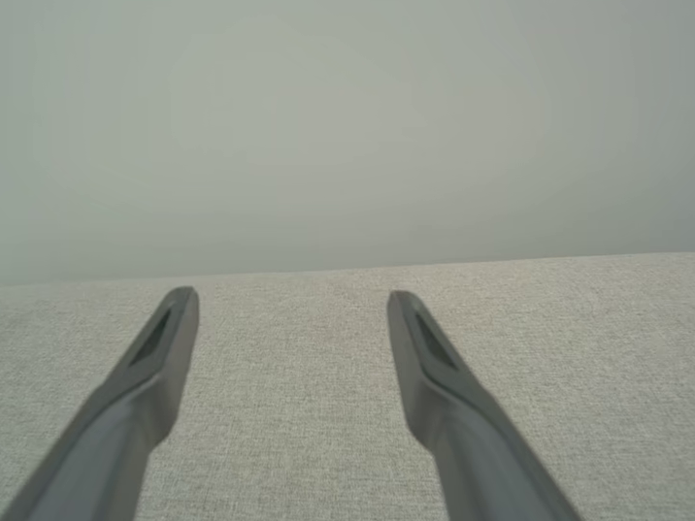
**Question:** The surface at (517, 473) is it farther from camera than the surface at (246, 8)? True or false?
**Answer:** False

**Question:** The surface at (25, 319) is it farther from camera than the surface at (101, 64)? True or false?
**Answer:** False

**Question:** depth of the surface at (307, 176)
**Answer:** 61.4 cm

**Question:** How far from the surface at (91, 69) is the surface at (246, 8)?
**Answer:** 21.7 cm

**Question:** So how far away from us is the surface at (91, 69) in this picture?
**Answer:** 55.8 cm

